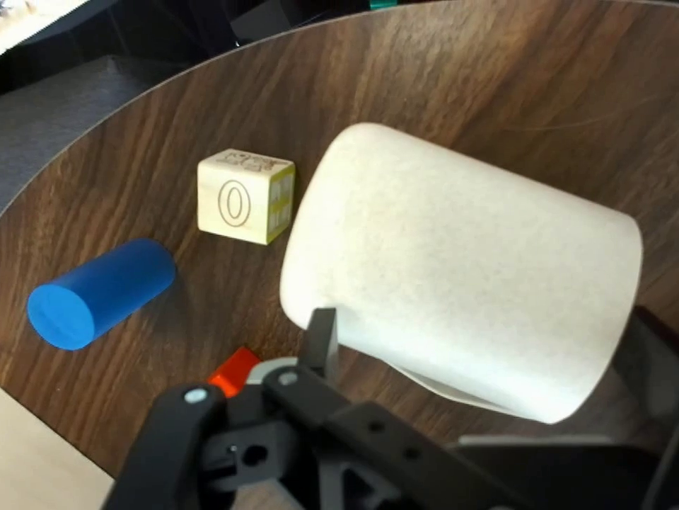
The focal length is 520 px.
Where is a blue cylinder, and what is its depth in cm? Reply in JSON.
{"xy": [87, 299], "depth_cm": 20.6}
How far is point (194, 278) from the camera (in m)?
0.263
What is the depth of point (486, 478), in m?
0.076
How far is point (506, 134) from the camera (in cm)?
20.9
